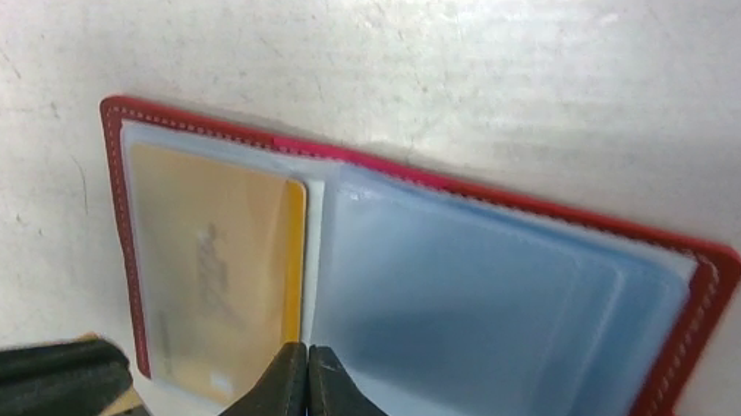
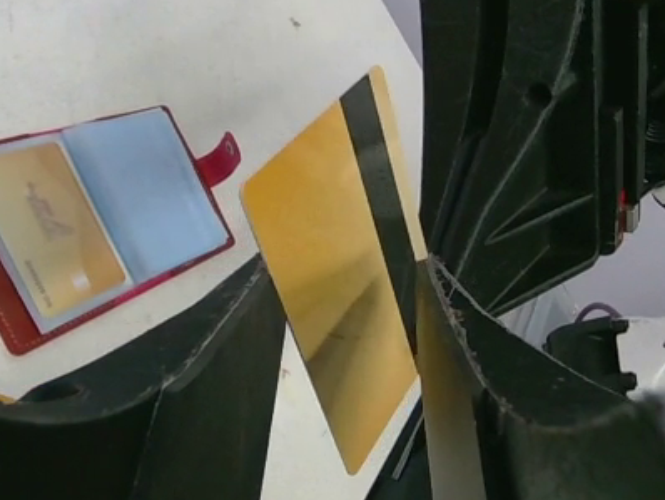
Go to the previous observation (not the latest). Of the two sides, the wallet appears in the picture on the right.
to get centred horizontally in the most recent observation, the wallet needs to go right.
